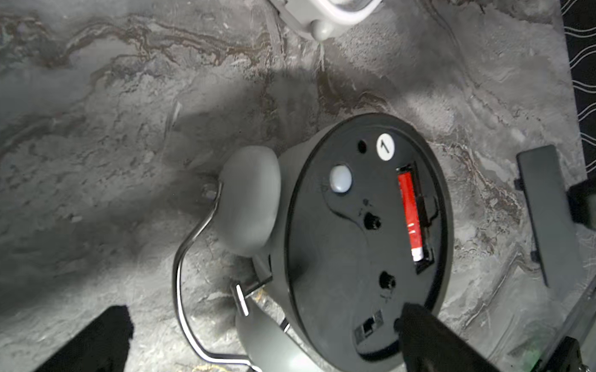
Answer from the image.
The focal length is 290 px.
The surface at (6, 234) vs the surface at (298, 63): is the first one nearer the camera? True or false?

True

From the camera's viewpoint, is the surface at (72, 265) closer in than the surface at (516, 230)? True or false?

True

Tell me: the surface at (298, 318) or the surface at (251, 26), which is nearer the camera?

surface at (298, 318)

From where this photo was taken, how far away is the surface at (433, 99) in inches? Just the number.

10.6

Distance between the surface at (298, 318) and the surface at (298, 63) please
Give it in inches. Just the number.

5.5

